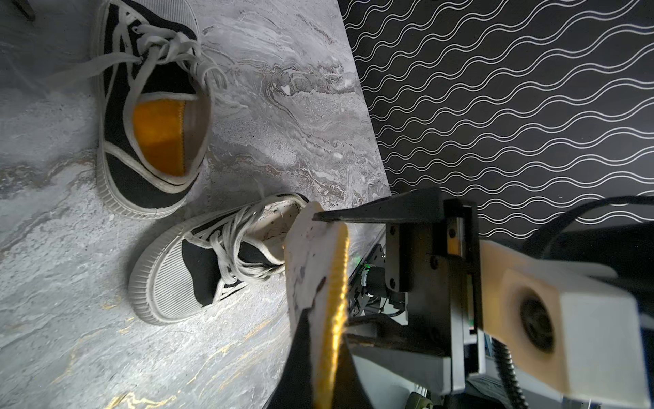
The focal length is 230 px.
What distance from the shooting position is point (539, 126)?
1.554ft

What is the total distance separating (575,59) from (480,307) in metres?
0.536

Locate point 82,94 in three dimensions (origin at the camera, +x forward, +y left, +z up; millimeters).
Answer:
(221, 232, 90)

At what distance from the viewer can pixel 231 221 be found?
249 mm

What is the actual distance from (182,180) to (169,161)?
51 millimetres

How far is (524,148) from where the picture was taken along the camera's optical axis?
19.75 inches

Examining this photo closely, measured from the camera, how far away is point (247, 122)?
0.355 m

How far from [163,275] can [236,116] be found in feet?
0.720

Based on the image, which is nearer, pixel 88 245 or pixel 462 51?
pixel 88 245

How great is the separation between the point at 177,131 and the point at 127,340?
0.208m

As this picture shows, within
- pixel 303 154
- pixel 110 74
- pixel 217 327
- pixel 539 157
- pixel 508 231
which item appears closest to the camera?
pixel 110 74

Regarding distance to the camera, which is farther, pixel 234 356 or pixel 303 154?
pixel 303 154

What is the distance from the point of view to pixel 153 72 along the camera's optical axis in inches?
8.40

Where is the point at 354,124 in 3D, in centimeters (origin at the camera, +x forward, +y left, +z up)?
(58.2, -8.4, 16.5)

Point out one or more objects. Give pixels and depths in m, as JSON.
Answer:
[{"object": "orange insole", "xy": [159, 135], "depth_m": 0.239}]

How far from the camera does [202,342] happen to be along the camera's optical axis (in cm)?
28.2

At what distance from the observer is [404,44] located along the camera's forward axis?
0.570m

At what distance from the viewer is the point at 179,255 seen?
238 millimetres
